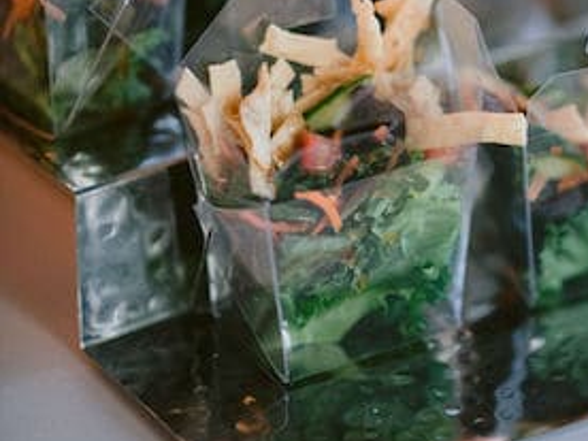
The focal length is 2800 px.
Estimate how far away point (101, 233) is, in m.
0.68
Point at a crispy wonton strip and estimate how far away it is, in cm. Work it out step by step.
Pixel: (465, 131)
Endpoints: (405, 133), (525, 126)
Span in the image = √((525 - 405)² + (133 - 126)²) = 120 px
Actual span ≈ 2.8 cm
Distance from the camera = focal length · actual span / span in the image = 2800 · 2.8 / 120 = 65.3 cm
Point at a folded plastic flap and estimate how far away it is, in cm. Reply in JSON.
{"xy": [263, 9], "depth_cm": 69.1}
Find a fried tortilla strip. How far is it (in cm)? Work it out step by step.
Pixel: (258, 135)
Endpoints: (260, 67), (260, 197)
Span in the image = 197 - 67 = 130 px
Actual span ≈ 3.0 cm
Distance from the camera = focal length · actual span / span in the image = 2800 · 3.0 / 130 = 64.6 cm
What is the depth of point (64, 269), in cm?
69.2
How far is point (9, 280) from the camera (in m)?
0.71
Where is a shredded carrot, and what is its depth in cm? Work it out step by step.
Pixel: (271, 224)
Endpoints: (239, 216), (305, 231)
Span in the image = √((305 - 239)² + (231 - 216)²) = 68 px
Actual span ≈ 1.6 cm
Distance from the camera = focal length · actual span / span in the image = 2800 · 1.6 / 68 = 65.9 cm
